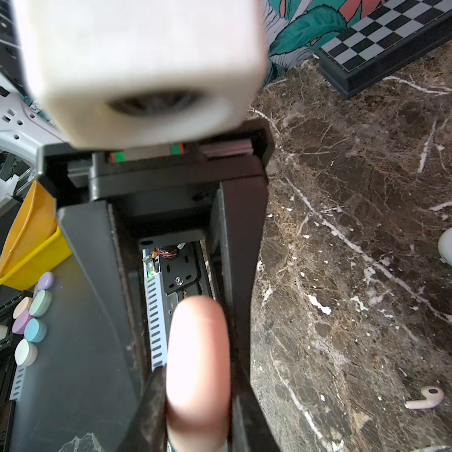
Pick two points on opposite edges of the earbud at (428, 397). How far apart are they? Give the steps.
True span ≈ 2.8 cm
Edges: (414, 409), (439, 388)
Span in the image = √((439 - 414)² + (409 - 388)²) = 33 px
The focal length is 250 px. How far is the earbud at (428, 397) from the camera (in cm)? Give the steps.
Depth = focal length · true span / span in the image = 250 · 2.8 / 33 = 21.2 cm
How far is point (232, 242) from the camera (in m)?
0.103
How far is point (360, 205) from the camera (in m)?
0.352
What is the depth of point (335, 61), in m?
0.453
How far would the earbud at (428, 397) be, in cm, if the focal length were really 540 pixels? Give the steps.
Depth = focal length · true span / span in the image = 540 · 2.8 / 33 = 45.8 cm
